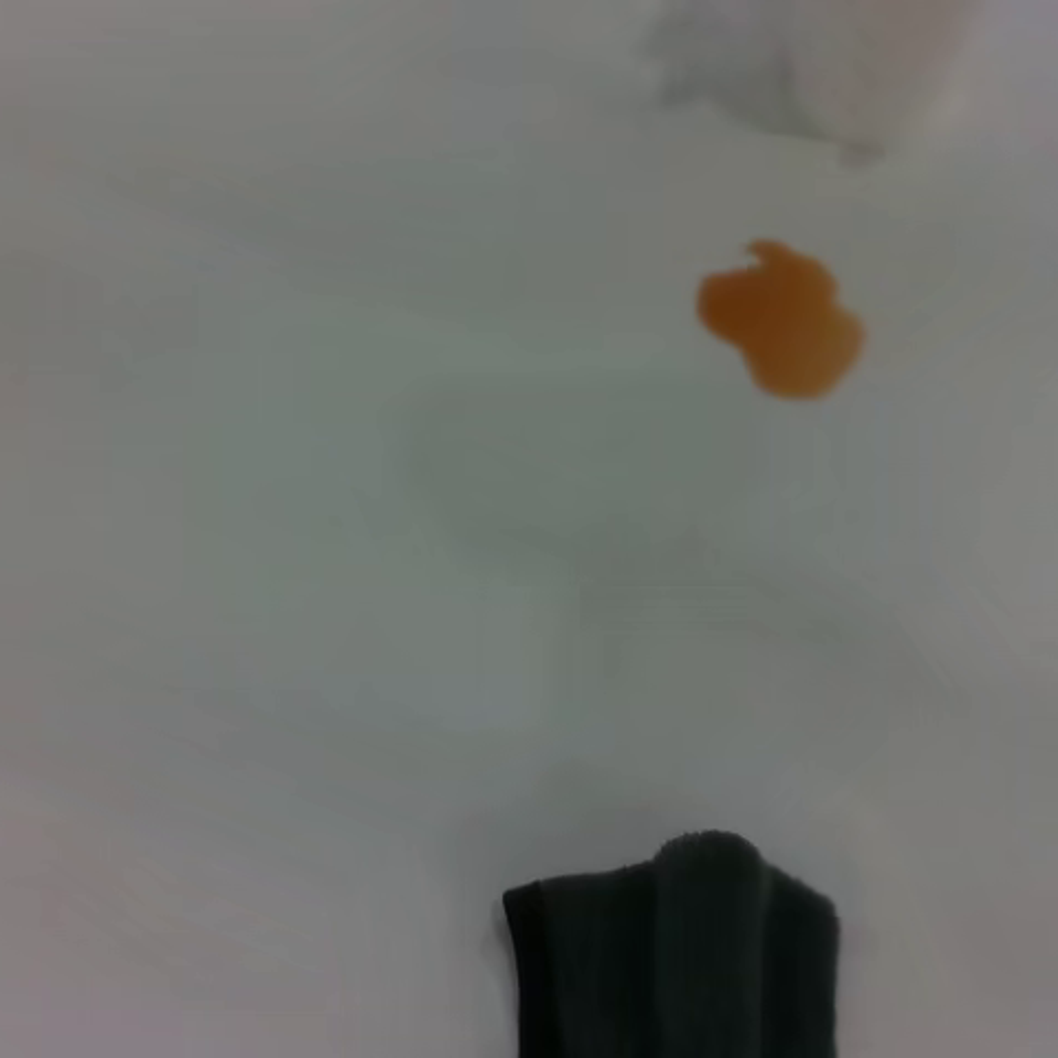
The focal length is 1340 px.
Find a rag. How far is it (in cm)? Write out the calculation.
Pixel: (675, 959)
Endpoints: (512, 944), (838, 944)
Apparent span = 838 - 512 = 326 px
True span ~ 7.2 cm
Depth = focal length * true span / apparent span = 1340 * 7.2 / 326 = 29.6 cm
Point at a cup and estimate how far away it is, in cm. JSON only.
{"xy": [818, 56], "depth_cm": 43.9}
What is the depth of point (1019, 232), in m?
0.434
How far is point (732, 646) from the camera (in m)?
0.350
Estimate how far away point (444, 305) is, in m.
0.421
